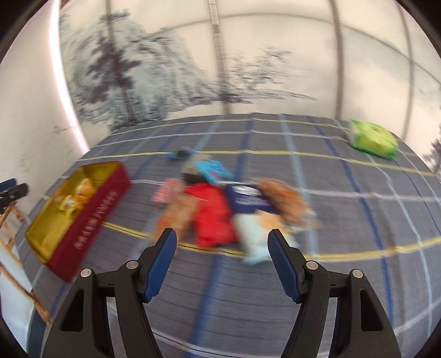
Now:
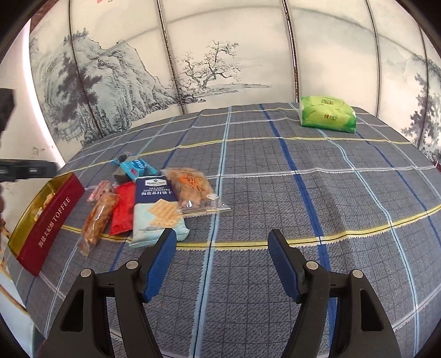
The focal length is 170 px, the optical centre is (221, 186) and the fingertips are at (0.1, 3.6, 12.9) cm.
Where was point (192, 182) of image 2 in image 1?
[292, 196]
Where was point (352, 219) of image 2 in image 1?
[399, 237]
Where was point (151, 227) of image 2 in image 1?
[263, 241]
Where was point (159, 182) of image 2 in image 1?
[250, 191]
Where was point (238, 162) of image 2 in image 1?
[313, 178]
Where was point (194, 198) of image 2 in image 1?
[297, 214]
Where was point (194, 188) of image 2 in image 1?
[297, 203]
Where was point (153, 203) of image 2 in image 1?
[256, 214]
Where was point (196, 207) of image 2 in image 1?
[299, 222]
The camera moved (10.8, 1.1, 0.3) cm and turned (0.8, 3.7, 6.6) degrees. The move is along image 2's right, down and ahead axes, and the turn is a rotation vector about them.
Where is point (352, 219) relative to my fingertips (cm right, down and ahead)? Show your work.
Match in image 1: (399, 237)
Lens distortion: too large to triangulate
Estimated depth ≈ 13.9 cm
Right of the camera ≈ 14.0 cm
Down from the camera ≈ 3.5 cm
Offset = (right, down, depth) - fingertips = (14.0, 3.5, 13.9) - (0.1, 3.6, 12.9) = (13.9, -0.1, 1.0) cm
If I closed now, would that point be between the fingertips? no
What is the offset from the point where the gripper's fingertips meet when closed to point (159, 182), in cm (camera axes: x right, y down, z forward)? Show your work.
Match in image 1: (250, 191)
Lens distortion: small
Corrected for the turn = (250, 191) rotated by (-0.8, -3.7, -6.6) degrees = (239, 191)
Shift in x = 239 - 159 = 80 px
Pixels from centre = 239 - 221 = 18 px
Depth = (focal length · move right - pixels from centre · move ahead) / shift = (170 · 10.8 - 18 · 0.3) / 80 = (1836 - 5.4) / 80 = 1830.6 / 80 = 22.9 cm
Right of the camera ≈ -8.7 cm
Down from the camera ≈ -0.6 cm
Offset = (right, down, depth) - fingertips = (-8.7, -0.6, 22.9) - (0.1, 3.6, 12.9) = (-8.8, -4.2, 10.0) cm
If I closed now, would that point be between the fingertips? no
